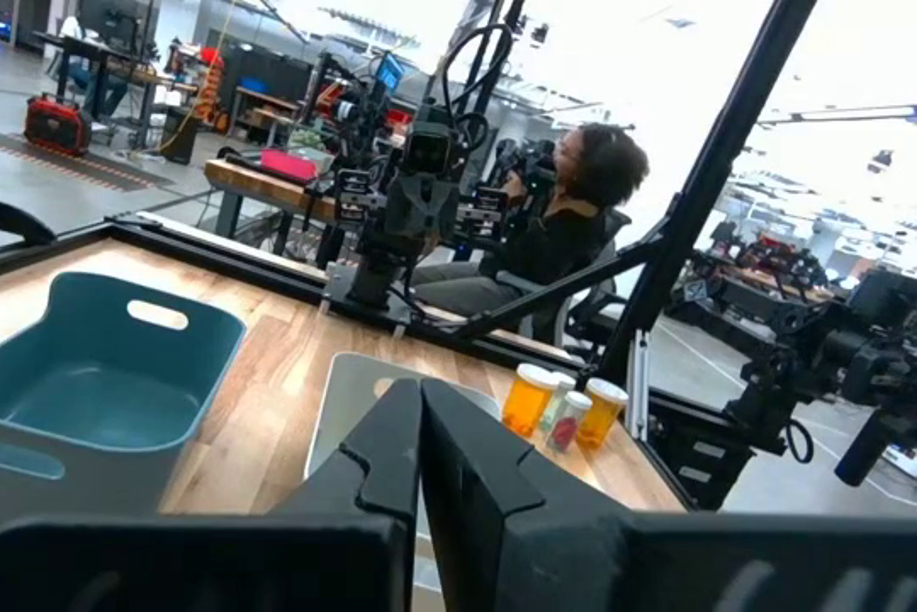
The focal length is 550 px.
**Question:** Need to know: does aligning with the teal bin at (31, 439) require a leftward move of the jaws?
(1) Yes
(2) No
**Answer:** (1) Yes

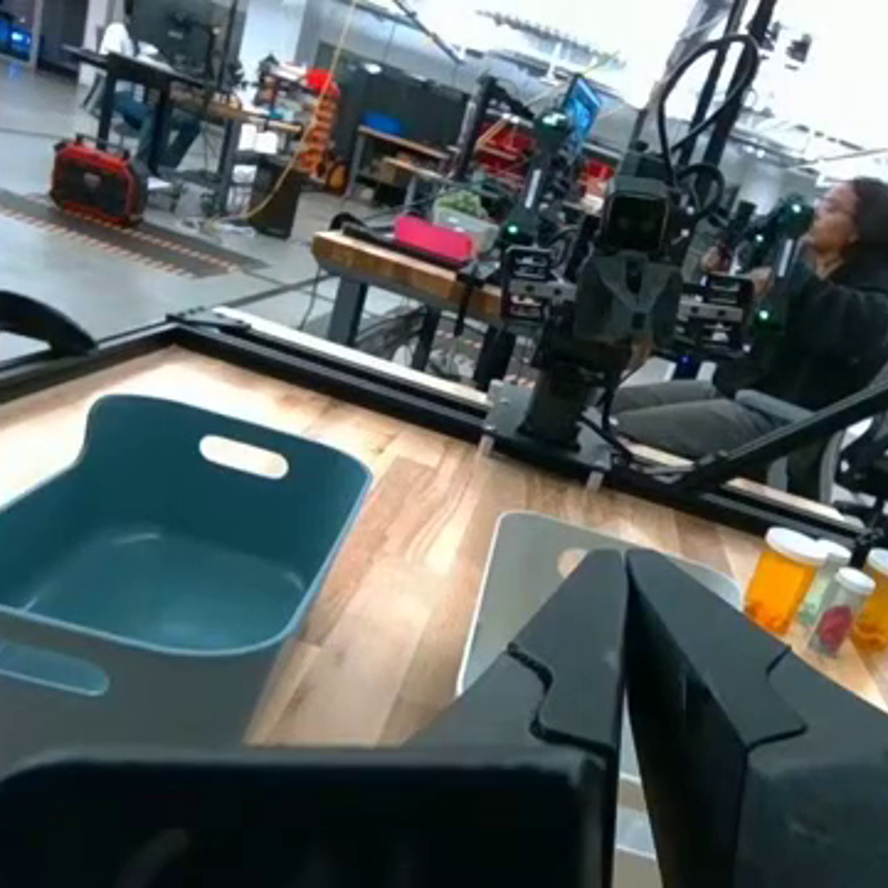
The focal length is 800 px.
**Question:** Need to know: does aligning with the teal bin at (117, 652) require a leftward move of the jaws?
(1) No
(2) Yes
**Answer:** (2) Yes

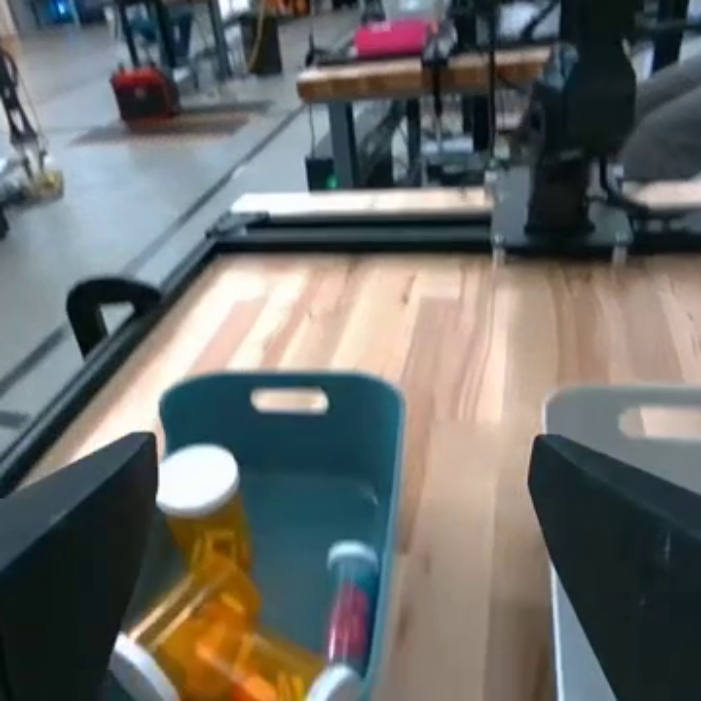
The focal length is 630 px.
**Question:** Need to know: does aligning with the white cap at (199, 470) require a leftward move of the jaws?
(1) Yes
(2) No
**Answer:** (1) Yes

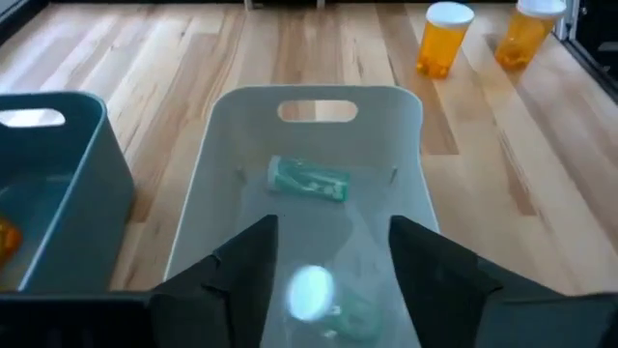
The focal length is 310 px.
**Question:** Need to know: does aligning with the grey bin at (80, 218) require a leftward move of the jaws?
(1) No
(2) Yes
**Answer:** (2) Yes

